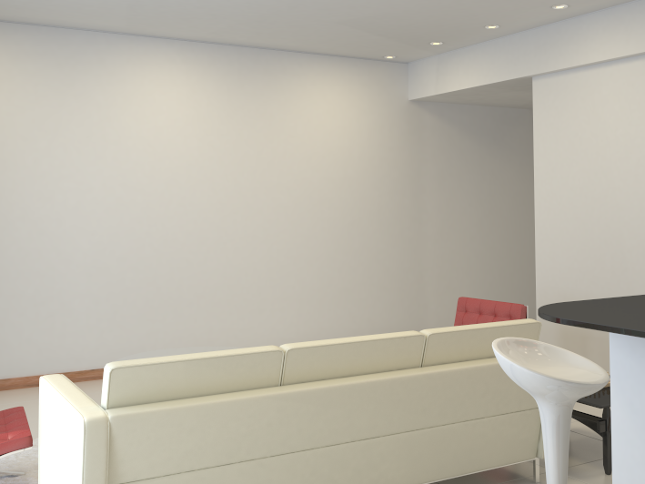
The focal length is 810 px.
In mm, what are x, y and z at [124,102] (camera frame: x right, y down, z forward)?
(-1855, -1309, 7541)

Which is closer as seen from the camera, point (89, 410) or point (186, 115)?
point (89, 410)

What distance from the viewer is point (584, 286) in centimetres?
697

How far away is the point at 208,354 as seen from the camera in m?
3.55

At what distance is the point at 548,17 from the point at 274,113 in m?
2.93

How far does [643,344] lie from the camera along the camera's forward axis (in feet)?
8.76

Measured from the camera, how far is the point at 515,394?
4338 mm

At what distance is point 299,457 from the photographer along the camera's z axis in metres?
3.76

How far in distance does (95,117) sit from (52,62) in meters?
0.62

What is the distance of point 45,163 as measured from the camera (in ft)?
23.7

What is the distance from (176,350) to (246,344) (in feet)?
5.38

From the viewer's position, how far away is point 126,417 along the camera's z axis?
10.9 ft

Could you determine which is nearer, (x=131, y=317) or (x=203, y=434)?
(x=203, y=434)

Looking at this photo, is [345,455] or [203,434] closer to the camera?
[203,434]

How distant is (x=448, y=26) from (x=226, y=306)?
11.3ft

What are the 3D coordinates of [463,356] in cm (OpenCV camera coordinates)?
(73, 59, 423)

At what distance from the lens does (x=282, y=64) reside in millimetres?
8293

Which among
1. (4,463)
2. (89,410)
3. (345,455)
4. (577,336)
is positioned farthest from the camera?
(577,336)

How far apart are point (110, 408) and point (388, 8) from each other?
433 cm

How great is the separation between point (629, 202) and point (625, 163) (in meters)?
0.32

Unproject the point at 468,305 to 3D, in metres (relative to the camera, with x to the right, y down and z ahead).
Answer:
(1.17, 0.50, 6.44)

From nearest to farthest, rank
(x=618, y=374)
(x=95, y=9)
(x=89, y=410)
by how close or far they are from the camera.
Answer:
(x=618, y=374) < (x=89, y=410) < (x=95, y=9)

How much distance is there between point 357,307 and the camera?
8.83m
